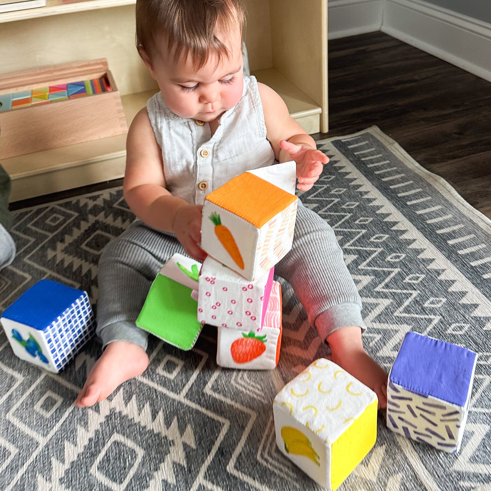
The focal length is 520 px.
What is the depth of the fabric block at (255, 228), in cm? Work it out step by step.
Endpoints: (251, 170), (251, 280)
Physical size ≈ 14.8 cm
Size in pixels = 280 − 170 = 110 px
Distance from the camera = focal length × physical size ÷ size in pixels = 520 × 14.8 ÷ 110 = 70.0 cm
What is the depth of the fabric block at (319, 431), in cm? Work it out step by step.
Endpoints: (285, 385), (366, 455)
Physical size ≈ 13.2 cm
Size in pixels = √((366 − 285)² + (455 − 385)²) = 107 px
Distance from the camera = focal length × physical size ÷ size in pixels = 520 × 13.2 ÷ 107 = 64.1 cm
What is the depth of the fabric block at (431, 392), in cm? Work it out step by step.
Endpoints: (441, 341), (417, 441)
Physical size ≈ 13.0 cm
Size in pixels = √((441 − 417)² + (441 − 341)²) = 103 px
Distance from the camera = focal length × physical size ÷ size in pixels = 520 × 13.0 ÷ 103 = 65.6 cm
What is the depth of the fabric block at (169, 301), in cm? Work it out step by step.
Endpoints: (197, 261), (162, 340)
Physical size ≈ 13.9 cm
Size in pixels = √((197 − 162)² + (340 − 261)²) = 86 px
Distance from the camera = focal length × physical size ÷ size in pixels = 520 × 13.9 ÷ 86 = 84.0 cm
